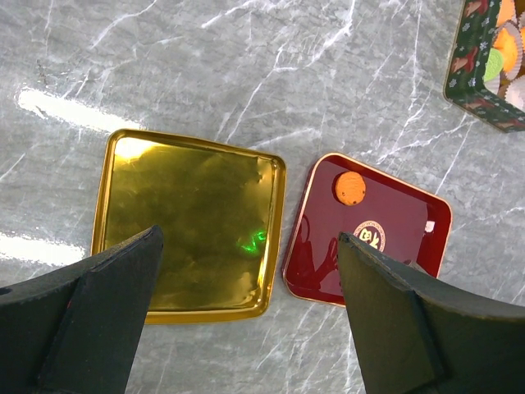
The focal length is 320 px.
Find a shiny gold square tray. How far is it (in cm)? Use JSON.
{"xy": [188, 222], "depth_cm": 31.7}
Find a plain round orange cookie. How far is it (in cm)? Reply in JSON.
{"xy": [350, 187], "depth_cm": 38.3}
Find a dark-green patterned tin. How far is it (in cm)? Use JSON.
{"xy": [461, 70], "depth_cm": 43.1}
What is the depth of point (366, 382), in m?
0.108
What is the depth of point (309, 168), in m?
0.369
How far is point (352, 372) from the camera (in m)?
0.417
